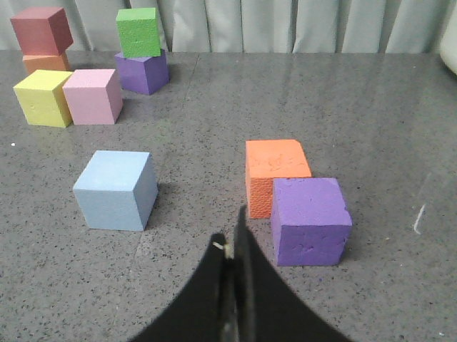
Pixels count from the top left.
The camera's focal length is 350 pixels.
1. If the camera pans left, will the purple cube near (311, 224) drift toward the middle of the frame? Format: JSON
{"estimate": "no"}
2. Would a stick that only spans the distance from the camera to the pink cube near (93, 92) be long enough to touch the purple cube near (311, 224) from the camera? Format: JSON
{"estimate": "yes"}
3. Reading the photo left to right like a line of English text, do you come to the pink cube near (93, 92) after or before the photo's centre? Format: JSON
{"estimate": "before"}
4. Splitting the photo into two halves along a vertical line through the gripper, is the pink cube near (93, 92) found in the right or left part? Format: JSON
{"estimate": "left"}
5. In the camera view, is neither 'the gripper is right of the purple cube near (311, 224)' nor 'the purple cube near (311, 224) is left of the gripper' false? Format: JSON
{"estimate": "no"}
6. If a portrait-mode effect kept the foreground crisp and blurred the background, which of the purple cube near (311, 224) or the pink cube near (93, 92) would end up blurrier? Format: JSON
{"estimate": "the pink cube"}
